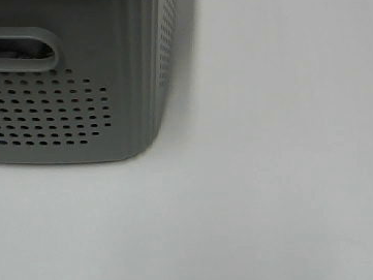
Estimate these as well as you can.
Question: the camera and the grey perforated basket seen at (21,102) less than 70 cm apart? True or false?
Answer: True.

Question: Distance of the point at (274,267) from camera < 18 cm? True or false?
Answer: False.

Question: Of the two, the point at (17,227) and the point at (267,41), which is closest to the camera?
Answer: The point at (17,227).

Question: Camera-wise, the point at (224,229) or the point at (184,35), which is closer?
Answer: The point at (224,229).

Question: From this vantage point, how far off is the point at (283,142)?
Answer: 45.8 cm.

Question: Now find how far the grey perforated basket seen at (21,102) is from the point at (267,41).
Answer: 28.2 cm.

